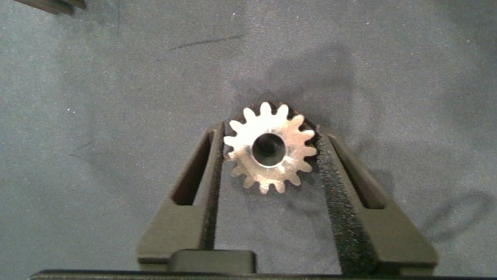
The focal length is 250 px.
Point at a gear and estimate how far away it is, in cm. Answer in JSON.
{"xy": [269, 152], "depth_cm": 12.8}
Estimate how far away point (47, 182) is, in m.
0.152
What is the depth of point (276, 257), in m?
0.151
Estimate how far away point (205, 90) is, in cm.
13.2
